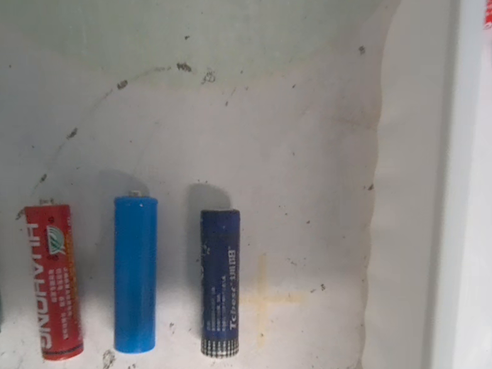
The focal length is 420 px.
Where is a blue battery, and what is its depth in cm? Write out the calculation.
Location: (136, 211)
Edge pixels: (134, 353), (136, 196)
Size in pixels = sqrt((136 - 134)^2 + (353 - 196)^2) = 157 px
Real size ≈ 4.8 cm
Distance = focal length * real size / size in pixels = 420 * 4.8 / 157 = 12.8 cm
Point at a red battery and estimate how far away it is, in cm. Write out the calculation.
Location: (48, 219)
Edge pixels: (46, 205), (61, 359)
Size in pixels = sqrt((61 - 46)^2 + (359 - 205)^2) = 155 px
Real size ≈ 4.6 cm
Distance = focal length * real size / size in pixels = 420 * 4.6 / 155 = 12.5 cm
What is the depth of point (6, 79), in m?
0.14
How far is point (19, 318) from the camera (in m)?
0.15
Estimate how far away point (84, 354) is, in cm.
15.1
